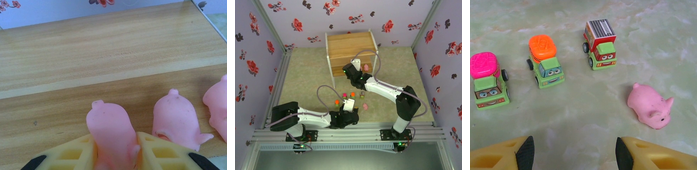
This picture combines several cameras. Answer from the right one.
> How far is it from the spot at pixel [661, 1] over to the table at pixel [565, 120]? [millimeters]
264 mm.
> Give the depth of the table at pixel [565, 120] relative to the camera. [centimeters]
17.3 cm.
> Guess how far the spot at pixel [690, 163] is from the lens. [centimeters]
6.4 cm.
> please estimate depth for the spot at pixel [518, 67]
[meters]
0.194 m.
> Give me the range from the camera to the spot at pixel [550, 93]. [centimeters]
18.4 cm.
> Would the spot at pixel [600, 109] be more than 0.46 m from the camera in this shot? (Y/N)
N.
